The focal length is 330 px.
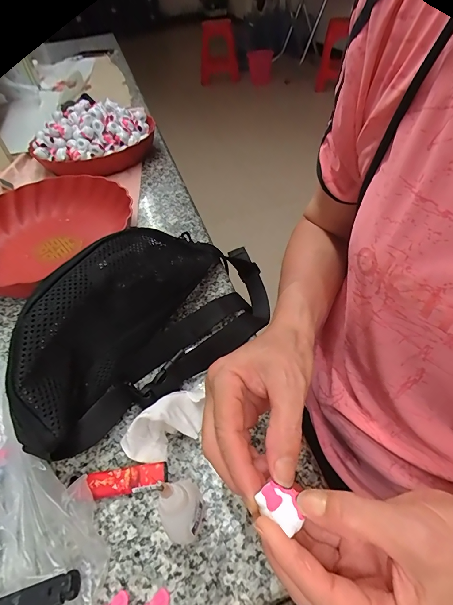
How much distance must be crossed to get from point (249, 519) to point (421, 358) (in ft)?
0.56

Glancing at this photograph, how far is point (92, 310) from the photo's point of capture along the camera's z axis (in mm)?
275

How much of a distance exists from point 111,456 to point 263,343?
0.555 ft

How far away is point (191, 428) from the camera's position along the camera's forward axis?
278mm

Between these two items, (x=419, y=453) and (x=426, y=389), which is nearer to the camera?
(x=426, y=389)

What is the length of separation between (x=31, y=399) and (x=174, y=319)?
0.17 metres

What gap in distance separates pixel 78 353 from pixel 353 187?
0.916ft

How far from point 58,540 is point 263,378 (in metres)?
0.20

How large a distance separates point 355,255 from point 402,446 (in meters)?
0.19

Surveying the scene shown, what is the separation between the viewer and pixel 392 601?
15.6 centimetres

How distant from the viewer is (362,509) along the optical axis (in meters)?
0.16

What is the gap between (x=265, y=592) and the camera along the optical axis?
214 millimetres

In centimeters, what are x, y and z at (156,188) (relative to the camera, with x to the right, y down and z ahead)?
(-12.4, -20.3, 58.6)

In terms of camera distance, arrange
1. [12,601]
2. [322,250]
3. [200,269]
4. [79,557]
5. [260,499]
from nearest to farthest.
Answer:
1. [260,499]
2. [12,601]
3. [79,557]
4. [322,250]
5. [200,269]

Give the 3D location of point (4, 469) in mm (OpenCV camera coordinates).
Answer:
(-186, 140, 275)

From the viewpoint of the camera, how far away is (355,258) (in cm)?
24.2

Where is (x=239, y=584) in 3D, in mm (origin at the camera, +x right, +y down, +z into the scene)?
(8, 187, 218)

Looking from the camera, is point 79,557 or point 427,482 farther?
point 427,482

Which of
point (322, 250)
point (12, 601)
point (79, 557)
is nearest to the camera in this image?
point (12, 601)

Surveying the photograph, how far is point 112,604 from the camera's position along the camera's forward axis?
0.21m

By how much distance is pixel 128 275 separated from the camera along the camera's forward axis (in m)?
0.31

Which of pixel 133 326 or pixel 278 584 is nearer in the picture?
pixel 278 584

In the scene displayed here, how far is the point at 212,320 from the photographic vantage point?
1.177ft
